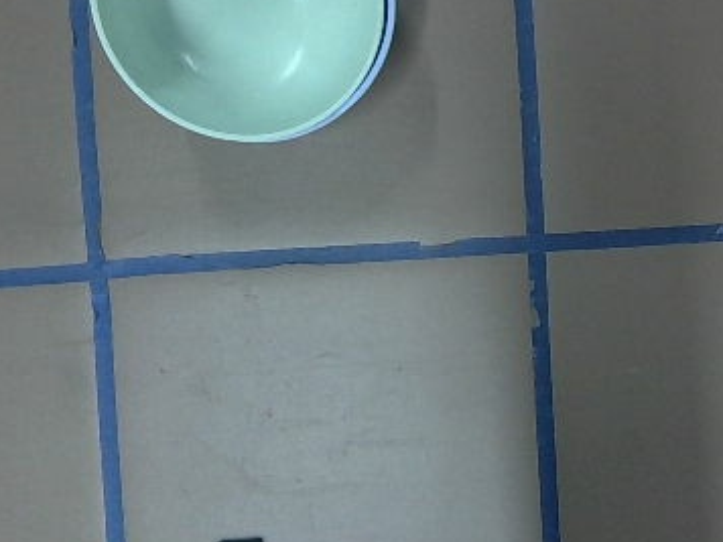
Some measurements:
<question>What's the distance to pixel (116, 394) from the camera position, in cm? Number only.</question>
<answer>54.6</answer>
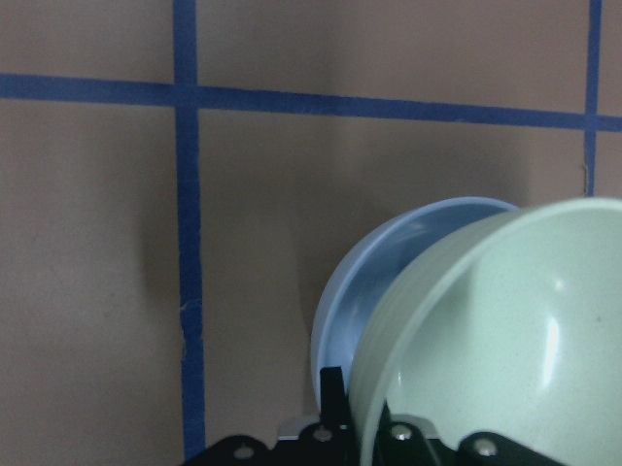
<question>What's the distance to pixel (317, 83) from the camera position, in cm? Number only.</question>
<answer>21.9</answer>
